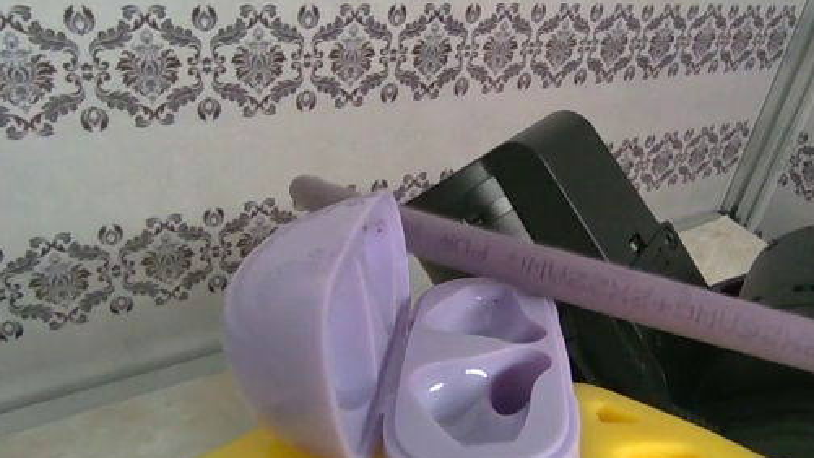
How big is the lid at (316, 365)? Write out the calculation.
Real span ≈ 2.8 cm
Edges: (316, 213), (316, 453)
Span in pixels = 453 − 213 = 240 px
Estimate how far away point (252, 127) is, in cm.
40.1
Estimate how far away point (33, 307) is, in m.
0.380
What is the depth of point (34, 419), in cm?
38.0
